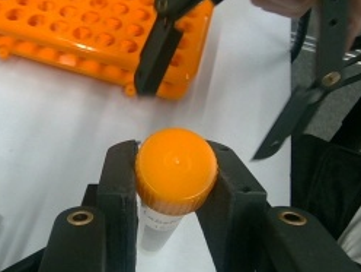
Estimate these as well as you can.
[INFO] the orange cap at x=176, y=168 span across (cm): 2.3
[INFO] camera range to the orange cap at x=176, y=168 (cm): 8.9
